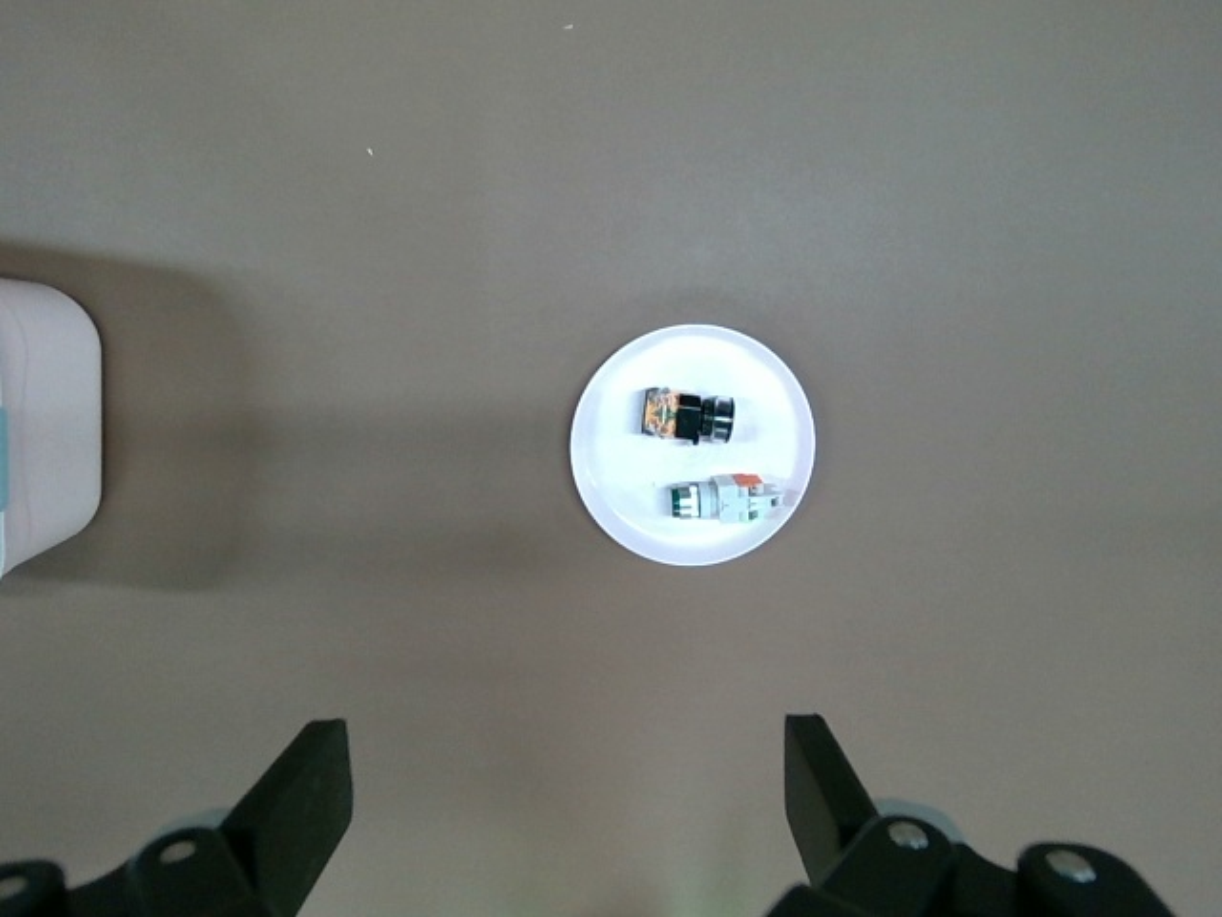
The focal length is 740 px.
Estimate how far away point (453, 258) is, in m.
0.545
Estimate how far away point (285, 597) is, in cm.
59.4
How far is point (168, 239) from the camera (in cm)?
54.1
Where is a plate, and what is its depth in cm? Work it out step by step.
Position in the image: (625, 469)
Edge pixels: (569, 445), (814, 445)
Size in pixels = 814 − 569 = 245 px
Actual size ≈ 18.5 cm
Distance from the camera = focal length × actual size ÷ size in pixels = 740 × 18.5 ÷ 245 = 55.9 cm
